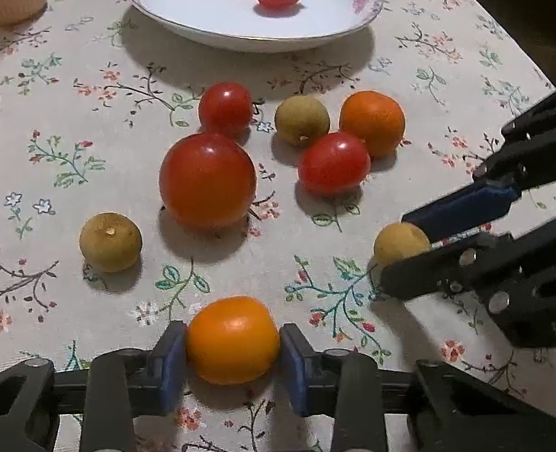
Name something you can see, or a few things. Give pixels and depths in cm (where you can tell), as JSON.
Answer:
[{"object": "small brown fruits", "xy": [109, 242], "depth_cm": 16.1}, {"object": "tomatoes", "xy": [207, 180], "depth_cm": 16.8}, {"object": "glossy white china plate", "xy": [180, 15]}]

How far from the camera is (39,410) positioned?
2.76 inches

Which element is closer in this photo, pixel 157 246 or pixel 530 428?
pixel 530 428

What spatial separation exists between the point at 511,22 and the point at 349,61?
436 mm

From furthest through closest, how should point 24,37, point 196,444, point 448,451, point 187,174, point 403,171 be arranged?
point 24,37 > point 403,171 > point 187,174 > point 196,444 > point 448,451

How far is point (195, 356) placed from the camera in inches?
5.55

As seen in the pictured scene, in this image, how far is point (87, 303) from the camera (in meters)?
0.166

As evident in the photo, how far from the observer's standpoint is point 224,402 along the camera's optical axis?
0.155 m

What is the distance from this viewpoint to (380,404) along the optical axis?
80 millimetres

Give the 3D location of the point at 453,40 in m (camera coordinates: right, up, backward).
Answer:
(0.148, 0.152, -0.310)

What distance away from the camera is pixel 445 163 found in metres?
0.237

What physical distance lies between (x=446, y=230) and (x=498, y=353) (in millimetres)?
66

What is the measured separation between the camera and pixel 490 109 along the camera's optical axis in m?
0.268

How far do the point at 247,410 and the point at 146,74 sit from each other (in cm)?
20.0

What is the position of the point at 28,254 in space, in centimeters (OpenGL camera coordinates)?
(-11.4, -1.3, -17.2)

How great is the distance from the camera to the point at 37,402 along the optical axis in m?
0.070

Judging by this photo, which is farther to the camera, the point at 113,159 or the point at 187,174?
the point at 113,159

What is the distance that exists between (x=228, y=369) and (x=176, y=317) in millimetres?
40
